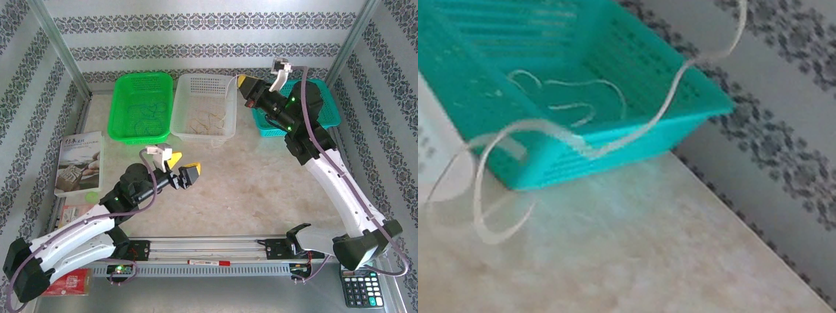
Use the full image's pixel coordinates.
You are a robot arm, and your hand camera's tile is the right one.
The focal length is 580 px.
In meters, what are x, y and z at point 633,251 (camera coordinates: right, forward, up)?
(0.006, 0.561, -0.093)

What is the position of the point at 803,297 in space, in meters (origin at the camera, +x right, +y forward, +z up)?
(0.199, 0.656, -0.160)

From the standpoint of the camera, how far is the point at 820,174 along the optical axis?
0.75m

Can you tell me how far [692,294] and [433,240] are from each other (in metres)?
0.25

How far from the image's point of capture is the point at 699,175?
852mm

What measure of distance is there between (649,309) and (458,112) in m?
0.25

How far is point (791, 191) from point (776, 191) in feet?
0.07

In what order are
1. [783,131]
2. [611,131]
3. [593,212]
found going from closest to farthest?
[611,131]
[593,212]
[783,131]

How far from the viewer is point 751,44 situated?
0.79 meters

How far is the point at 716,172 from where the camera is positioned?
0.83 metres

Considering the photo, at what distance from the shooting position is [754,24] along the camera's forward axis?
78.2 cm

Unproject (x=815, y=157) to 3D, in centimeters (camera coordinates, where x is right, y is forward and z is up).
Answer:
(24.0, 74.7, -0.2)

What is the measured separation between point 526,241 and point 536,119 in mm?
110

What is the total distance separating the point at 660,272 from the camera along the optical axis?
558mm

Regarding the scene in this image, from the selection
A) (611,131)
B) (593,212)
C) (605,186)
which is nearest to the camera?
(611,131)

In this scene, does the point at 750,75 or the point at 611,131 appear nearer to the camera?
the point at 611,131

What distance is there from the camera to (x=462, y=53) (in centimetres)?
49.3

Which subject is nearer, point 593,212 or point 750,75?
point 593,212

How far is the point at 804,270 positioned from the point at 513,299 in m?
0.47

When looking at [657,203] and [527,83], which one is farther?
[527,83]

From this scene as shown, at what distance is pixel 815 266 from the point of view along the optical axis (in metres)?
0.76

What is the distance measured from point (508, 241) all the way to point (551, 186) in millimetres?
108

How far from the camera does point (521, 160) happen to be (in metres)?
0.51
